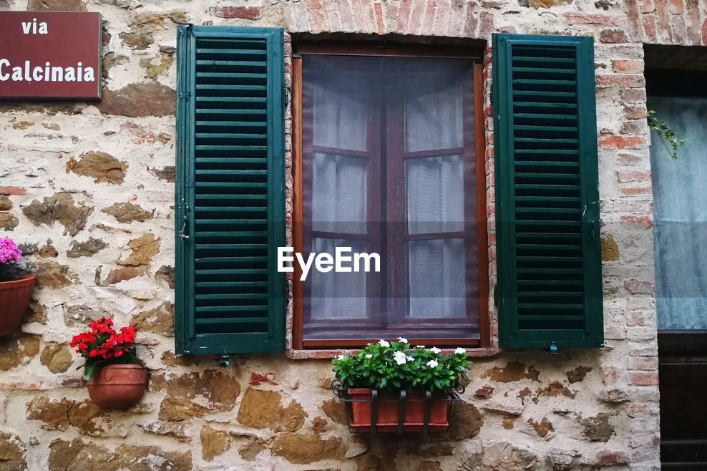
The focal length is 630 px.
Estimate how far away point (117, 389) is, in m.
2.795
